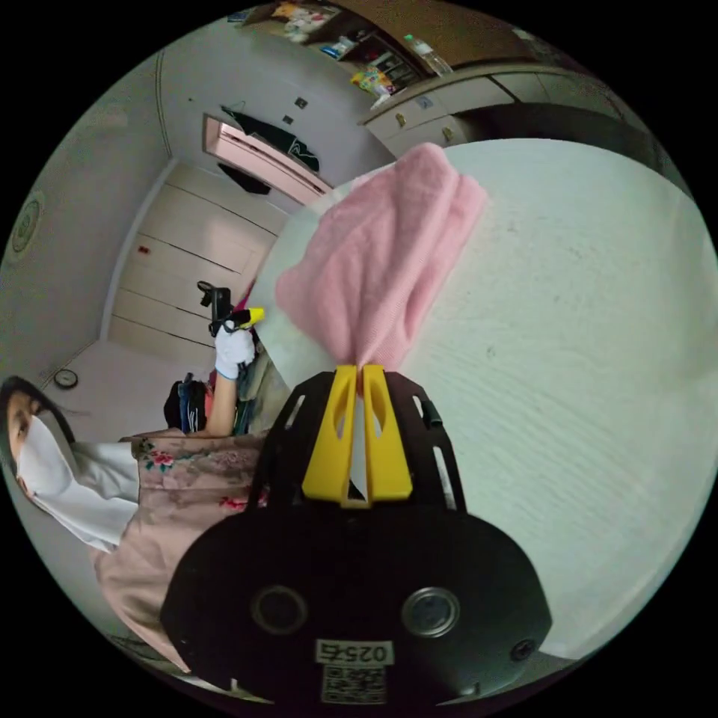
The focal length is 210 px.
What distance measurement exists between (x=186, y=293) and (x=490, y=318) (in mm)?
3910

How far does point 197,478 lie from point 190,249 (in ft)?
11.987

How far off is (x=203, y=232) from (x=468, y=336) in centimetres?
387.4

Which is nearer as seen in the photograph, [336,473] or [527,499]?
[336,473]

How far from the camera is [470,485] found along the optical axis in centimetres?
12.6

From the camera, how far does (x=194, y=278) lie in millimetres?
2532

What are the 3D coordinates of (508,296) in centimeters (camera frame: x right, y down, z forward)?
(11.5, -5.6, 13.5)

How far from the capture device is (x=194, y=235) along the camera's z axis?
223.3 centimetres

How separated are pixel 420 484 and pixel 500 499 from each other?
10.2 cm

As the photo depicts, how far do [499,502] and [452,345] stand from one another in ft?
0.411

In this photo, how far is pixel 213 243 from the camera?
8.096 ft

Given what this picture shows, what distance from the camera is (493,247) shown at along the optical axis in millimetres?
149

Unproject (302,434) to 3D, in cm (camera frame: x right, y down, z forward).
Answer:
(-2.3, 2.5, 7.7)

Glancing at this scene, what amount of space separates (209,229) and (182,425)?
318.7cm

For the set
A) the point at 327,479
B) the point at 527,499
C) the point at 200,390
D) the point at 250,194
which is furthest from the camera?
the point at 250,194

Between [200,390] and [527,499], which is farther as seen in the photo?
[200,390]

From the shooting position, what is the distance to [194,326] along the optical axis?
2.826 m

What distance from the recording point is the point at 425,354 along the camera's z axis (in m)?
0.180

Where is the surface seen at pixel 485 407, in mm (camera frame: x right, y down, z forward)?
(89, 28, 134)

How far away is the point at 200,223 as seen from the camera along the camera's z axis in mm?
2190

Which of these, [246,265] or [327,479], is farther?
[246,265]

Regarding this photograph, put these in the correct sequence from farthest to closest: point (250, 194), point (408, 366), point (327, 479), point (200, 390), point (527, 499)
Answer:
point (250, 194)
point (200, 390)
point (408, 366)
point (527, 499)
point (327, 479)

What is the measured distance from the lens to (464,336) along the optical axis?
157 millimetres
